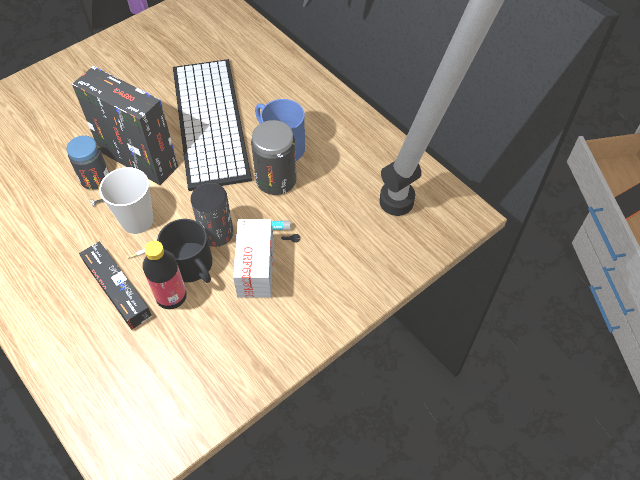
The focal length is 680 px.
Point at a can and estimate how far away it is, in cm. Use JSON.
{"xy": [213, 213], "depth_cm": 122.4}
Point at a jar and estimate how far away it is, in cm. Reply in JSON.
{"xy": [87, 161], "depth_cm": 132.1}
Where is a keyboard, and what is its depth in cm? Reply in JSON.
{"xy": [210, 125], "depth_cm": 147.1}
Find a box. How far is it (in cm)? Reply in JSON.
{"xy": [115, 285], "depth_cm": 122.9}
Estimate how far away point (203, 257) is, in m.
1.239
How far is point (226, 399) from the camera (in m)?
1.151
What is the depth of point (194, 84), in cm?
153.5
